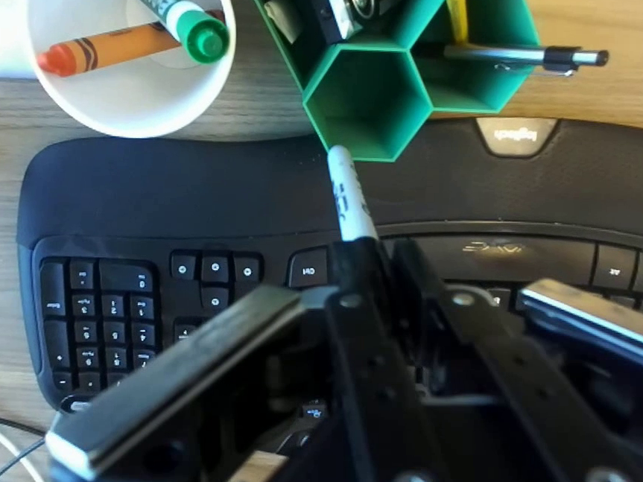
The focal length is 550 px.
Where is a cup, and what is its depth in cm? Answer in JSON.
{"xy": [136, 98], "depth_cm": 26.1}
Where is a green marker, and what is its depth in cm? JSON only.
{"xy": [196, 30], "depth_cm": 21.7}
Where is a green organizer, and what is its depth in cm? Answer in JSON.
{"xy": [375, 86], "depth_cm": 31.0}
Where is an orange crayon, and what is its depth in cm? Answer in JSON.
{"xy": [93, 52], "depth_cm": 24.0}
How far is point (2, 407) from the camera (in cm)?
44.7
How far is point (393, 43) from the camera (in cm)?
25.1
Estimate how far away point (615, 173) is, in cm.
32.5
